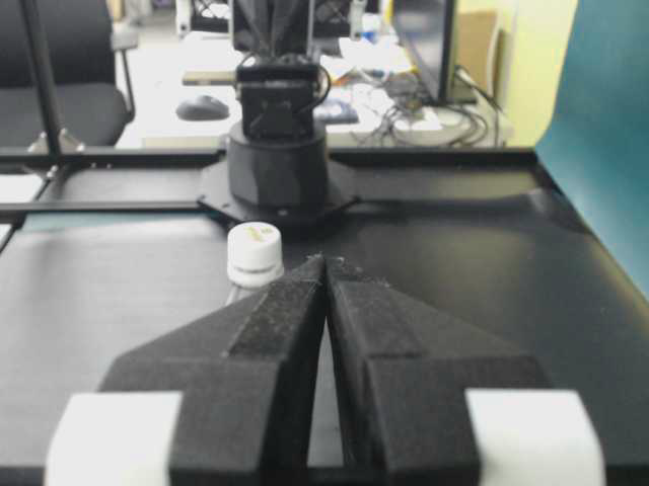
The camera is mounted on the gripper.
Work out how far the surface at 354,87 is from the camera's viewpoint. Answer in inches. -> Close to 51.7 in.
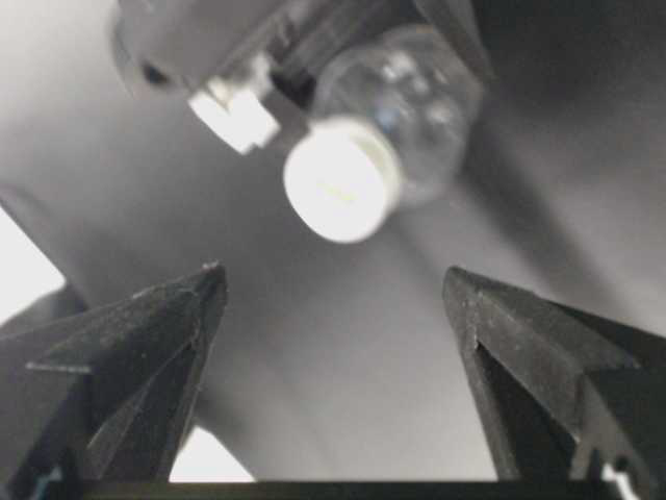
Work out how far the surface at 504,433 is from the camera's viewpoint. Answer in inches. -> Close to 4.7 in.
